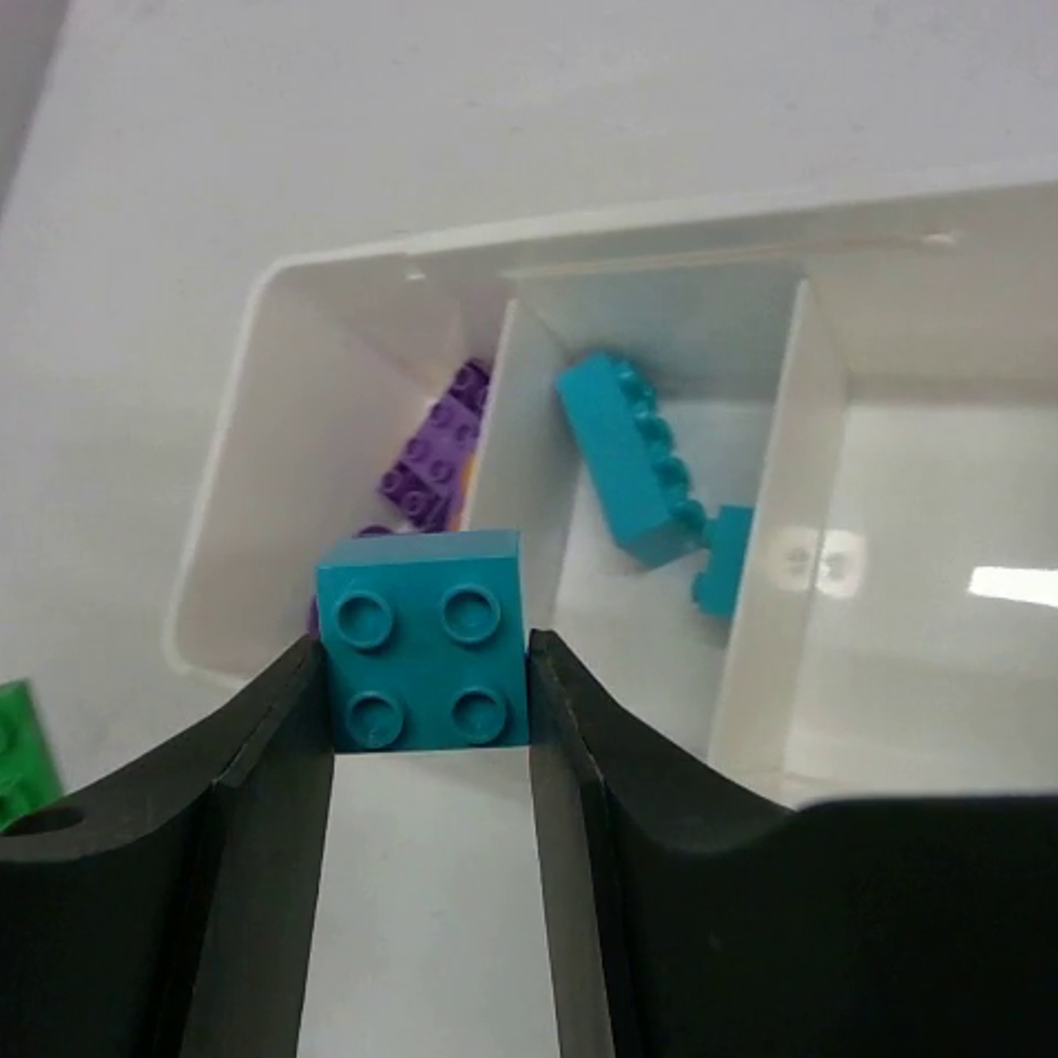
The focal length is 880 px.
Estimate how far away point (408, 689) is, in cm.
13.2
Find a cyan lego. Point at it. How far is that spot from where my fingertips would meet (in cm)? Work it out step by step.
Where the fingertips would meet: at (434, 650), depth ≈ 14.9 cm
Cyan lego: at (419, 609), depth ≈ 13.0 cm
Forward = object depth - fingertip depth = 13.0 - 14.9 = -1.9 cm
Right of the fingertips ≈ -0.2 cm
Down from the fingertips ≈ -0.8 cm
Total distance = √(forward² + right² + down²) = √((-1.9)² + (-0.2)² + (-0.8)²) = 2.1 cm
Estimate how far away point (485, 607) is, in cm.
13.0
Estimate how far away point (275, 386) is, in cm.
30.4
